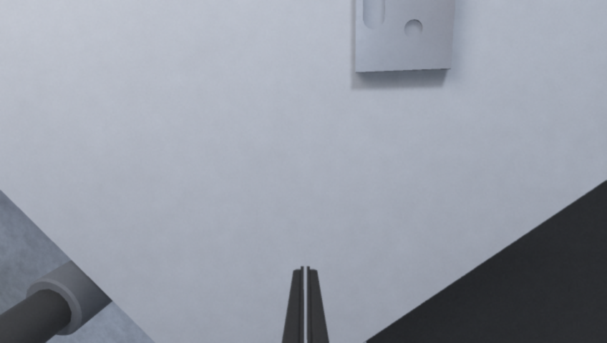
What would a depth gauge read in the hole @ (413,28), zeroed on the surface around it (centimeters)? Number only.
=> 0.4
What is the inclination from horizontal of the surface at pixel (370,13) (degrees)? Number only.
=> 0
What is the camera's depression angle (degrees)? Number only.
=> 72
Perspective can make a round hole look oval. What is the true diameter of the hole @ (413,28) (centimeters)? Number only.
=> 1.6
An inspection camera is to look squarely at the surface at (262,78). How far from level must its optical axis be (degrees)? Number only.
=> 90
